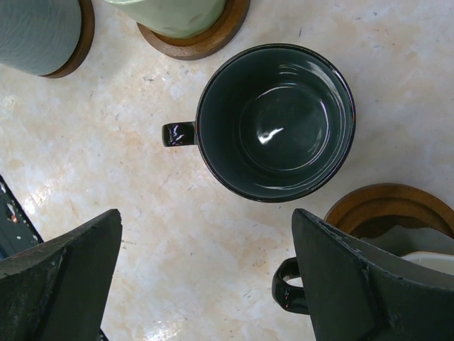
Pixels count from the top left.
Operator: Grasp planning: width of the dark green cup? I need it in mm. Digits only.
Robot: 89
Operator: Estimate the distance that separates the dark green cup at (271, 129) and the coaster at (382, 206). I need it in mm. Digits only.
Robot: 106
